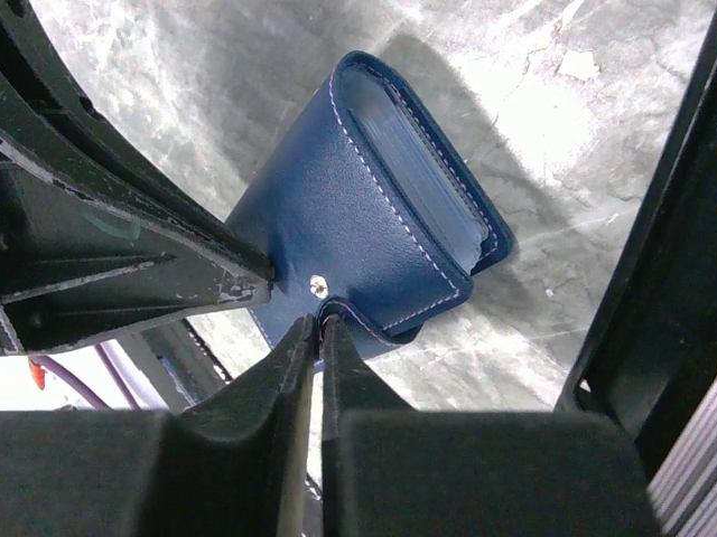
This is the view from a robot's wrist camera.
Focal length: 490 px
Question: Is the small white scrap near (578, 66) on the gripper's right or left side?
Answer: right

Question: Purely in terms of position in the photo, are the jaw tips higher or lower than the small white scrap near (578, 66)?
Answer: lower

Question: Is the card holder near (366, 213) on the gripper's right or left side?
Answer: right

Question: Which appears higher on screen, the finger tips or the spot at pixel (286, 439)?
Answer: the finger tips

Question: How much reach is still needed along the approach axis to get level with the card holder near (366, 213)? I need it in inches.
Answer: 0.6

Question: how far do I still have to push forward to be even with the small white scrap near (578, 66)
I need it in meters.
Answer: 0.025

